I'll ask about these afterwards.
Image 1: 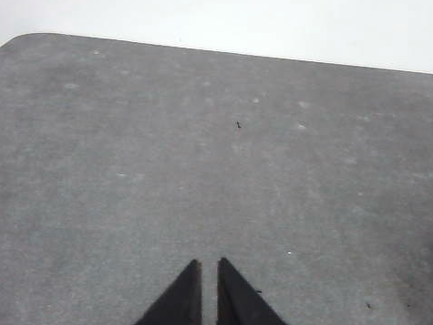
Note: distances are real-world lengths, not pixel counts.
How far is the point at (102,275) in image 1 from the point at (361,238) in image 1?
It's about 20.1 cm.
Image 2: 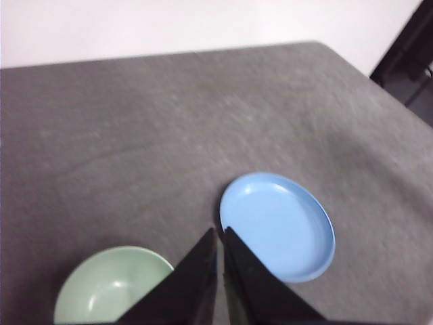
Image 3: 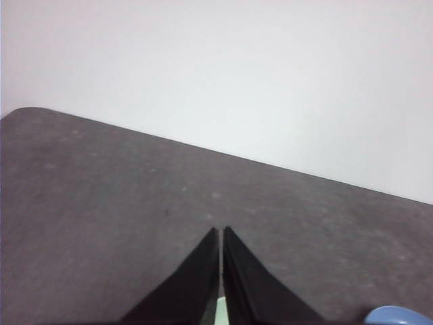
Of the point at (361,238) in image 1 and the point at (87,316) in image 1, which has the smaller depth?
The point at (87,316) in image 1 is nearer the lens.
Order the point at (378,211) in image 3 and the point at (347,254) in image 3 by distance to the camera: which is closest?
The point at (347,254) in image 3 is closer to the camera.
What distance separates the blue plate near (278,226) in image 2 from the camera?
Its depth is about 52.7 cm.
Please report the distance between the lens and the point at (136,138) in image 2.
Estimated at 58.0 cm.
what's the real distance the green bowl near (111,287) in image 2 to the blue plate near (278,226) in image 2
Somewhere around 27.7 cm.
